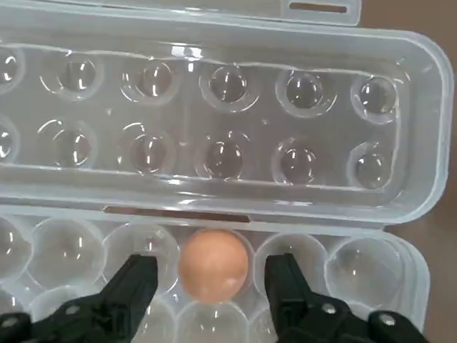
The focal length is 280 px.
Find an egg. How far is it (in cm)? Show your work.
Location: (213, 267)
Edge pixels: (213, 229), (213, 303)
Span in pixels = 303 - 229 = 74 px
Actual span ≈ 4.2 cm
Depth = focal length × actual span / span in pixels = 280 × 4.2 / 74 = 15.9 cm
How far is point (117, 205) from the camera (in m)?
0.156
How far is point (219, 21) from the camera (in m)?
0.155
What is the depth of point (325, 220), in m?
0.162
